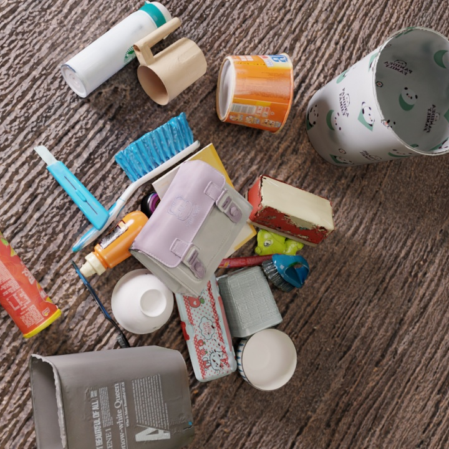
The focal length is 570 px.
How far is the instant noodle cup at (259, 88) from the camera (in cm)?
108.0
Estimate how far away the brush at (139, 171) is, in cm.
102.8
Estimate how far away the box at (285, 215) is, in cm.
110.7
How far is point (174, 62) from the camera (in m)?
1.001
